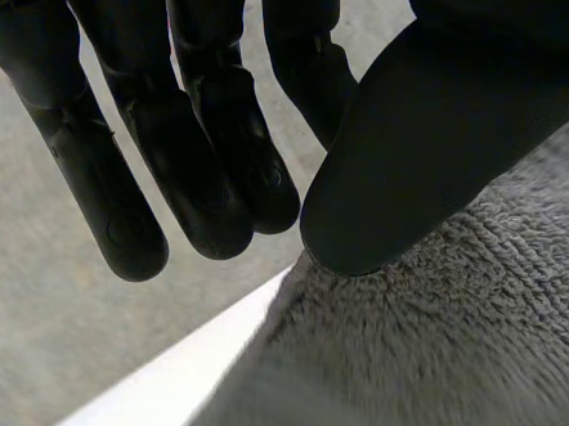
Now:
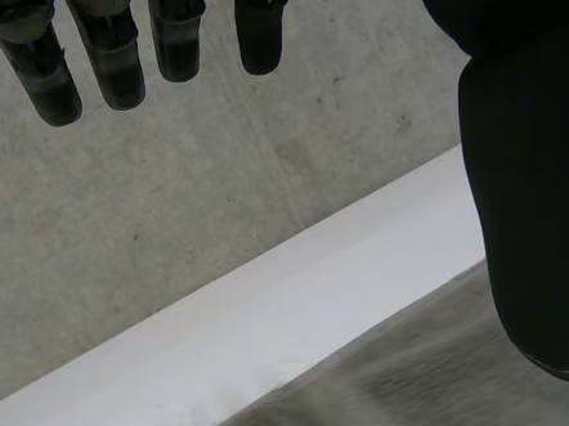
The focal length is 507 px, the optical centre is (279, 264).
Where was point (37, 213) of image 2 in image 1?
[76, 246]
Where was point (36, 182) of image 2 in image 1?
[72, 217]
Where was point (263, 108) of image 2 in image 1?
[284, 121]
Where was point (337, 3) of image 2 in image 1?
[353, 4]
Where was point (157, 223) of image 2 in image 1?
[190, 244]
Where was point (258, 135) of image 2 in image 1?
[281, 149]
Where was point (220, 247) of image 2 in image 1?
[252, 261]
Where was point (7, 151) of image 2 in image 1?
[41, 191]
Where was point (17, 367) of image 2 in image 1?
[71, 391]
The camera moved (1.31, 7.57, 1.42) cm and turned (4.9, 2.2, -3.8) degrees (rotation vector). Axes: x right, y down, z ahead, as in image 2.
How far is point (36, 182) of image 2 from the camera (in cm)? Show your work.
Match in image 1: (72, 217)
Lens distortion: small
Without the rotation = (72, 217) rotated by (-4.9, -2.2, 3.8) degrees = (52, 246)
Parallax in y = 246 − 182 = 64 px
Pixels from centre = 246 − 264 = -18 px
Depth = (focal length × move down − pixels from centre × move ahead) / parallax = (507 × 7.57 − (-18) × 1.42) / 64 = (3837.99 − (-25.56)) / 64 = 3863.55 / 64 = 60.4 cm
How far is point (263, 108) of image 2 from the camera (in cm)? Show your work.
Match in image 1: (284, 121)
Lens distortion: small
Without the rotation = (284, 121) rotated by (-4.9, -2.2, 3.8) degrees = (272, 167)
Parallax in y = 167 − 108 = 59 px
Pixels from centre = 167 − 264 = -97 px
Depth = (focal length × move down − pixels from centre × move ahead) / parallax = (507 × 7.57 − (-97) × 1.42) / 59 = (3837.99 − (-137.74)) / 59 = 3975.73 / 59 = 67.4 cm
